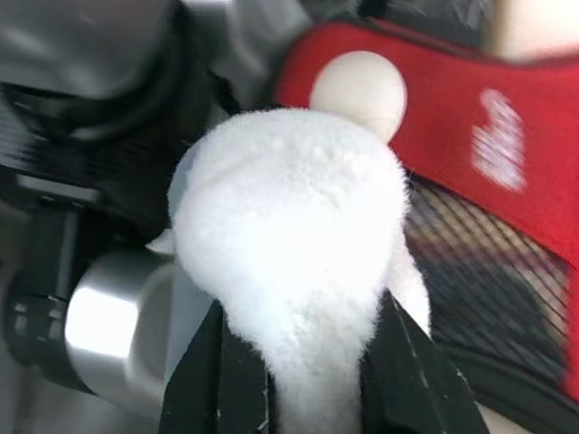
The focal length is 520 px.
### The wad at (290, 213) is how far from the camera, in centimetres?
7.4 centimetres

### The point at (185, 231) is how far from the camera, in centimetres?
7.6 centimetres

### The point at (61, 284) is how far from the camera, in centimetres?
28.2 centimetres

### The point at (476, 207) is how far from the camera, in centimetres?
17.3 centimetres

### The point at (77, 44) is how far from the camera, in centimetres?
19.0 centimetres

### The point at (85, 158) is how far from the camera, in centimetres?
28.0 centimetres

